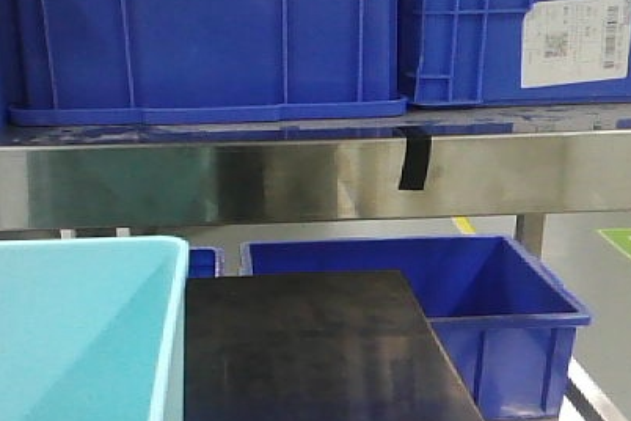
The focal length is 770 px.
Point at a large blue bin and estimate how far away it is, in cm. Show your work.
Position in the image: (154, 24)
Endpoints: (19, 25), (394, 25)
Size in pixels = 394 - 19 = 375 px
Actual size ≈ 32.5 cm
Depth = focal length · actual size / size in pixels = 770 · 32.5 / 375 = 66.7 cm
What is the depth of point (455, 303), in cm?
131.4
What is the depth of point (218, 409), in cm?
40.4
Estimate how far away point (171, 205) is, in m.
0.534
